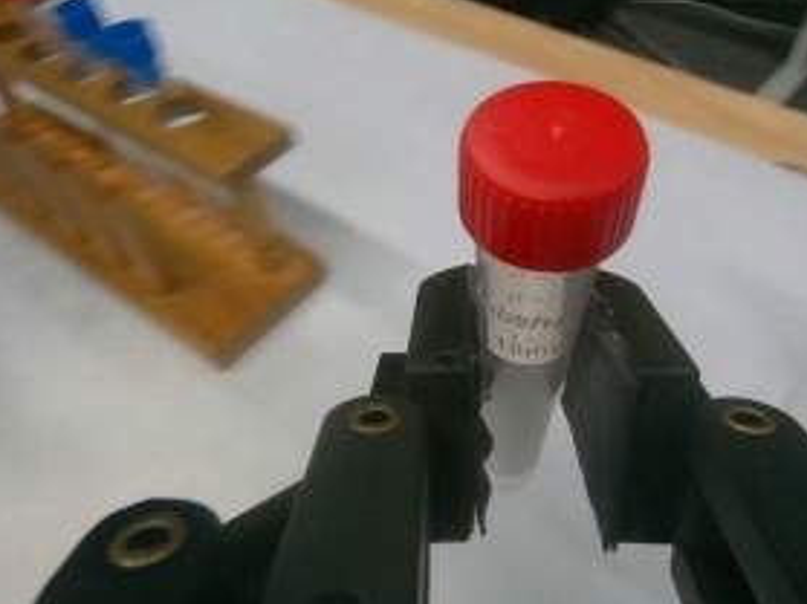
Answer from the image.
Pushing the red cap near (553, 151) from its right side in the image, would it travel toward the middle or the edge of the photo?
the middle
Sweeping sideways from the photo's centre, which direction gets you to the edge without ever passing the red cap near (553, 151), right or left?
left
